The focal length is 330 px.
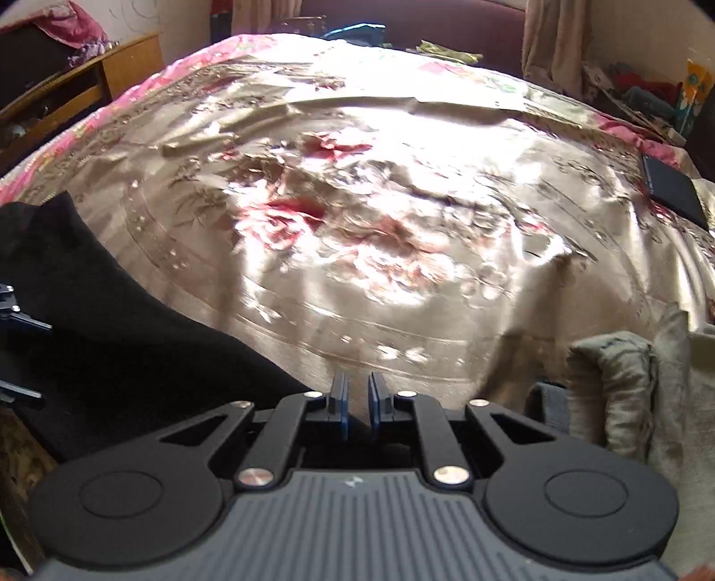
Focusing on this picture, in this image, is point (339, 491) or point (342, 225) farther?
point (342, 225)

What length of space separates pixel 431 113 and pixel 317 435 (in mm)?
547

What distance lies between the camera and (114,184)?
1.157ft

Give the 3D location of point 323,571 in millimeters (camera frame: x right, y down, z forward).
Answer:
(-4, 39, 36)

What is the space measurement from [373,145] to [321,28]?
65.04 inches

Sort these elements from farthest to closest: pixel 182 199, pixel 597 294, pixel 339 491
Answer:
pixel 182 199 → pixel 597 294 → pixel 339 491

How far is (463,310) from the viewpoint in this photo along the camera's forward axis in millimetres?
255

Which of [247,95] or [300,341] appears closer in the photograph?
[300,341]

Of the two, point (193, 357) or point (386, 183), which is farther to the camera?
point (386, 183)

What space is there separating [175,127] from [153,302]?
0.39m

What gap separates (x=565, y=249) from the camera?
11.25 inches

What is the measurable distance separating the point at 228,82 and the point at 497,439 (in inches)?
30.90

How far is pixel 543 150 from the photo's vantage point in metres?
0.44

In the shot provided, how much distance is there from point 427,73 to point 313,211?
58.7 centimetres

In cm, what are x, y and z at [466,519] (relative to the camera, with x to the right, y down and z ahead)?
(1.9, 3.7, 4.5)

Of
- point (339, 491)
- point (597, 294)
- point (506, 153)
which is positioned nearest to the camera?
point (339, 491)

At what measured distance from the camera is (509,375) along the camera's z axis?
0.23m

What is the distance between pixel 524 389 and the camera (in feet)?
0.73

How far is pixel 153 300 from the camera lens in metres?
0.23

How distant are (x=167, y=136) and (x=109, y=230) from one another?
0.22 m

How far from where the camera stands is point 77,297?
225 millimetres

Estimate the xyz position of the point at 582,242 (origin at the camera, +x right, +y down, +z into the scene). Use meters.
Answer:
(0.256, -0.066, 0.302)

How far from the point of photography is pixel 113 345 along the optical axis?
0.671ft
